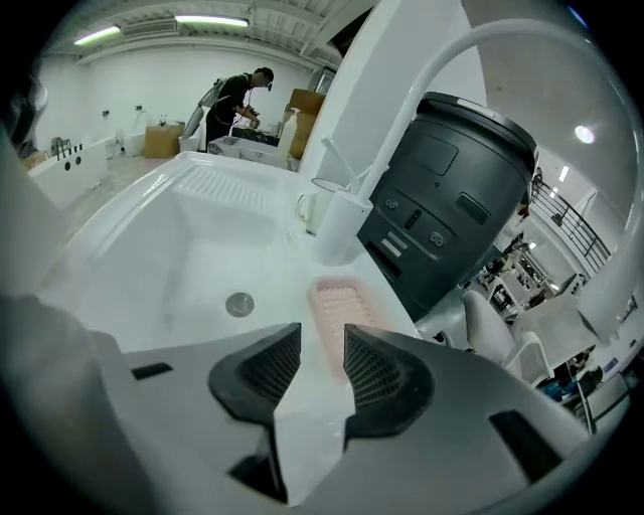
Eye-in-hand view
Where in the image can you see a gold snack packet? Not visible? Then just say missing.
missing
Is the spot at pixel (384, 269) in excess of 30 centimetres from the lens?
Yes.
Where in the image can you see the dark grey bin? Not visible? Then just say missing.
(453, 190)
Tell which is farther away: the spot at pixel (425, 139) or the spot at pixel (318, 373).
The spot at pixel (425, 139).
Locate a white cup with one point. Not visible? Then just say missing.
(319, 207)
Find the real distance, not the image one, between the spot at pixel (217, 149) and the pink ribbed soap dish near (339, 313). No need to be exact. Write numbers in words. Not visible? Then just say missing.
Eighty-five centimetres.
